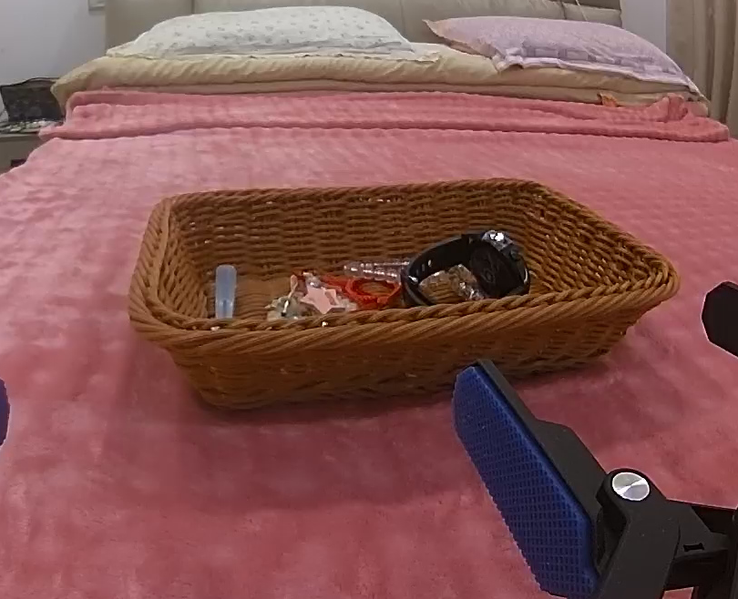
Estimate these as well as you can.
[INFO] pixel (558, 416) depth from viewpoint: 272 millimetres
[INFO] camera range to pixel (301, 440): 249 millimetres
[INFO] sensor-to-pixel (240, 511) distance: 206 millimetres
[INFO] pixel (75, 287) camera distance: 354 millimetres
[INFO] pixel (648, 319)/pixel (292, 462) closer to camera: pixel (292, 462)
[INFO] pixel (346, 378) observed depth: 260 millimetres
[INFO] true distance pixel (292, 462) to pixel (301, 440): 15 millimetres
